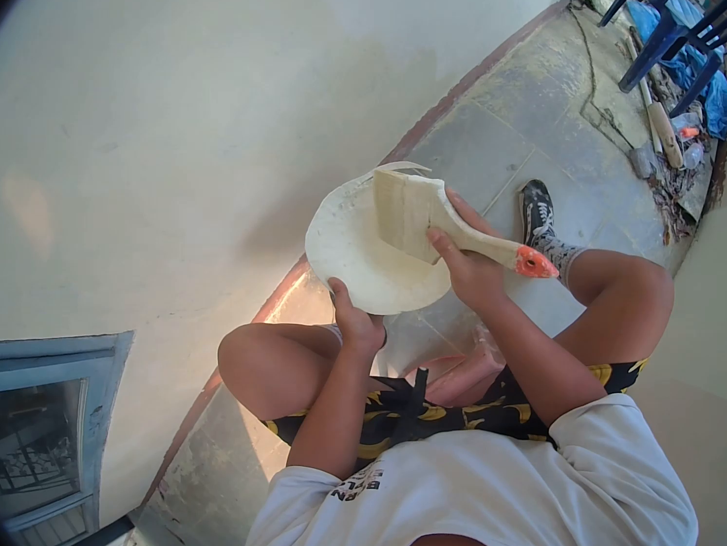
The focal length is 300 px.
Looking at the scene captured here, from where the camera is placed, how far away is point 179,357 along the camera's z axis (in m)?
0.552

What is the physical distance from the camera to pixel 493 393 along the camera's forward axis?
427 mm

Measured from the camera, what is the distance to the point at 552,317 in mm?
685

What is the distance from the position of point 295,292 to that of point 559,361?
28.22 inches

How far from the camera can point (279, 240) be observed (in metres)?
0.603

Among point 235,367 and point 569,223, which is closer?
point 235,367

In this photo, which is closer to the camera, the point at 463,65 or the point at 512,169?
the point at 463,65

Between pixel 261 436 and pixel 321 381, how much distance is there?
0.665 m

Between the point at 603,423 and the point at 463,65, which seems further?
the point at 463,65

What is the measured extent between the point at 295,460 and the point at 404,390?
220 millimetres

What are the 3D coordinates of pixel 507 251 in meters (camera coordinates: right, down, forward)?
(0.134, -0.020, 0.257)

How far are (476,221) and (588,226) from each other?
2.161ft

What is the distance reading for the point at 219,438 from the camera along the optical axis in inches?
35.75

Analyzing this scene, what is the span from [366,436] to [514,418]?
0.227 m

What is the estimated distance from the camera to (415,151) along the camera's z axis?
0.790m

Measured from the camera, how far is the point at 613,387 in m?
0.287

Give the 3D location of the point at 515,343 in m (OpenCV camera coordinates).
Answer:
(0.168, 0.079, 0.297)

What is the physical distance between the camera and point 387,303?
428 mm

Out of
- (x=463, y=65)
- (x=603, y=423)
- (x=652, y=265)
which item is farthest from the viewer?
(x=463, y=65)

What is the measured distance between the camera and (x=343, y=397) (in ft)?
1.203

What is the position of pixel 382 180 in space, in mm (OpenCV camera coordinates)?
(20, -102, 318)

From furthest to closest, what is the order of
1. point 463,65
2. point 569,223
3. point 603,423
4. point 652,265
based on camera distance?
point 569,223 > point 463,65 > point 652,265 > point 603,423

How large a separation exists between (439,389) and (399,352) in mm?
235
